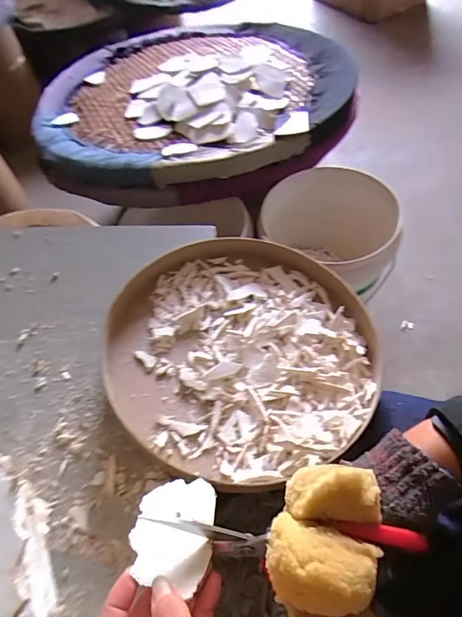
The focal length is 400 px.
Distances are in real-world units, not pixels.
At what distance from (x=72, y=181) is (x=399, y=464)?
3.101ft

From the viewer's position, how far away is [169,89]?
1009mm

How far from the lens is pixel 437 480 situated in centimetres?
24.9

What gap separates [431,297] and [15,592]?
3.485 ft

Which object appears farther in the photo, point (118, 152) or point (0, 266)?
point (118, 152)

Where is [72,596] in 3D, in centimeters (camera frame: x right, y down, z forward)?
(-13.6, 24.7, 34.2)

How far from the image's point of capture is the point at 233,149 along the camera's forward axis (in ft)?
2.78

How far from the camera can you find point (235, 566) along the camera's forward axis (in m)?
0.57

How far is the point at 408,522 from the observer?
0.24 meters

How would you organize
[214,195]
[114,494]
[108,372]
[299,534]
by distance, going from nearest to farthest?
[299,534] < [114,494] < [108,372] < [214,195]

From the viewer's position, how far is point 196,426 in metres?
0.41

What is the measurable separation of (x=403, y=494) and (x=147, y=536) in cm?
17.3

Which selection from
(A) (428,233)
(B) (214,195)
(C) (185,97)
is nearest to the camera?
(B) (214,195)

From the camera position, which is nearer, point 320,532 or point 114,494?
point 320,532

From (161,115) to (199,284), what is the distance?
0.66m

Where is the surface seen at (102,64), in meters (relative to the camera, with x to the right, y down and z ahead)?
(-0.420, -0.796, 1.304)

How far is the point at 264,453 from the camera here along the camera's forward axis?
0.40m

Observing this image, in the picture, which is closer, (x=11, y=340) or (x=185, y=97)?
(x=11, y=340)

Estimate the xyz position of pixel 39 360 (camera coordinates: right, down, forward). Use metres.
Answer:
(-0.229, 0.062, 0.477)

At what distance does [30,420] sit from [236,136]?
28.57 inches

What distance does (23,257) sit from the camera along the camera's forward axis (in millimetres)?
578

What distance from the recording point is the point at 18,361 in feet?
1.58

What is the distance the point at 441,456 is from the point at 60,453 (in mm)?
353
